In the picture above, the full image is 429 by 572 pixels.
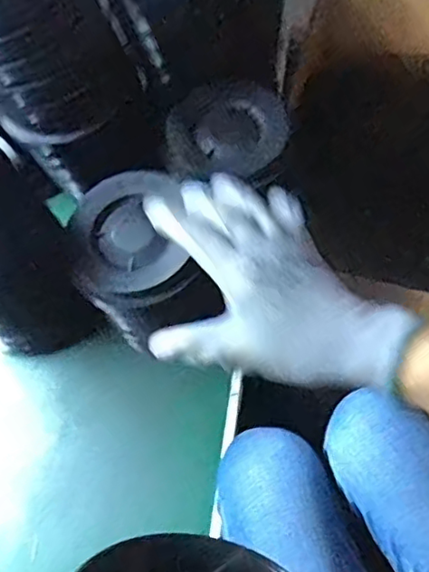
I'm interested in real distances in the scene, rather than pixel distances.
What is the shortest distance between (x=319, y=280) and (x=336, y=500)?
230mm

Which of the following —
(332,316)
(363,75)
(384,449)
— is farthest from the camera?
(363,75)

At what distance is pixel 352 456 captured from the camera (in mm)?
485

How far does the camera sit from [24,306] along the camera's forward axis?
602 mm

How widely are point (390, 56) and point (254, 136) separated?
1.470ft

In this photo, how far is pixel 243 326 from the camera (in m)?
0.39

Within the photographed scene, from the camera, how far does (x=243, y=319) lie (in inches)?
15.39

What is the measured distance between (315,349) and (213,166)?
0.25 metres

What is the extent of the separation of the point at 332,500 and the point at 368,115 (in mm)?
603

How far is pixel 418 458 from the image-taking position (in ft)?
1.52

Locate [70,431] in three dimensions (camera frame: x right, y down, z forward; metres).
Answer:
(-0.139, 0.144, 0.609)

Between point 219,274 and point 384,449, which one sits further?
point 384,449

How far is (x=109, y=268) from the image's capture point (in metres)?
0.53

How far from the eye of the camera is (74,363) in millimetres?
636

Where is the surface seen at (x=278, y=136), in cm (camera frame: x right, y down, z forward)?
(6.0, -13.0, 57.3)

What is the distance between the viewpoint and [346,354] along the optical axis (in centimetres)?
36.2

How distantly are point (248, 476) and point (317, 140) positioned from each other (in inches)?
22.53

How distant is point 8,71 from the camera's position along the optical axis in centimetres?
55.6

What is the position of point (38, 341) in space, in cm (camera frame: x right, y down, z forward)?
(-16.7, 5.8, 62.0)

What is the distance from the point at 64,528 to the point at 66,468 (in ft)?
0.18

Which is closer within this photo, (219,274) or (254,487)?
(219,274)

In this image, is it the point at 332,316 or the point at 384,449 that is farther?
the point at 384,449

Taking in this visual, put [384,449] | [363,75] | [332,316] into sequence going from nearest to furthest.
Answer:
[332,316] → [384,449] → [363,75]
